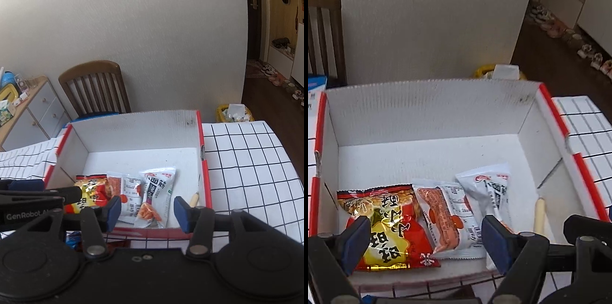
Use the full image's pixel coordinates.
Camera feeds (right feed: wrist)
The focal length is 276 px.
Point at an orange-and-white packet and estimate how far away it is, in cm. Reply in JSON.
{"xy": [448, 219], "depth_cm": 27.9}
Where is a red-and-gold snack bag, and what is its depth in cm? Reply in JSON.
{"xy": [389, 227], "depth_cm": 27.7}
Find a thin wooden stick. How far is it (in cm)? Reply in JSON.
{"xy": [539, 214], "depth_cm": 33.2}
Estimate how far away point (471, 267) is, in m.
0.291
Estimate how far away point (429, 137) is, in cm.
39.2
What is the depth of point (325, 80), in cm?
91.1
